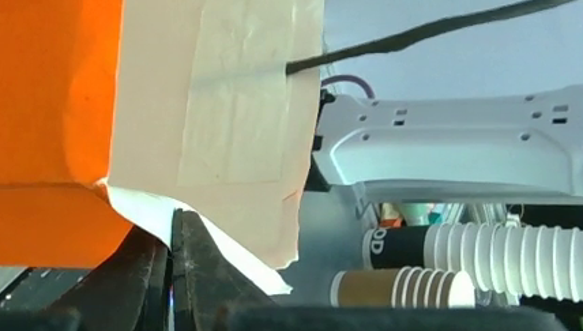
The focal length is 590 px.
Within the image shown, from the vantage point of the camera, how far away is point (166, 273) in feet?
0.355

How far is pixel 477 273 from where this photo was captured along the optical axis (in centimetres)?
81.3

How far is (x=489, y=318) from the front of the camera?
37 millimetres

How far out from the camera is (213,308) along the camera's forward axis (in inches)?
3.20

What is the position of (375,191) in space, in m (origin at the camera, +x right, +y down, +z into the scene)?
(0.119, 0.038, 0.925)

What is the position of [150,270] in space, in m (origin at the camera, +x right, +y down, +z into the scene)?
(-0.024, 0.018, 0.097)

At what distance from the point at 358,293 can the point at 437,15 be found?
36.1cm

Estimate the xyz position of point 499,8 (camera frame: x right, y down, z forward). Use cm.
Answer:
(22.8, -17.7, 70.9)

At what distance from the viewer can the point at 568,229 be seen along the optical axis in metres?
0.792

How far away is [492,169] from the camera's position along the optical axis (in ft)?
1.452

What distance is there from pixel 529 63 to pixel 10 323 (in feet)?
2.550

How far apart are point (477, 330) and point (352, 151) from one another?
0.441m

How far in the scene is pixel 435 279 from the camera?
75.8 centimetres

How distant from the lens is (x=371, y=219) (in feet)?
3.077

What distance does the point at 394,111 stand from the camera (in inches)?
18.58

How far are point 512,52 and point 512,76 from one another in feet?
0.109

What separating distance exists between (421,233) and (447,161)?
42.8 centimetres
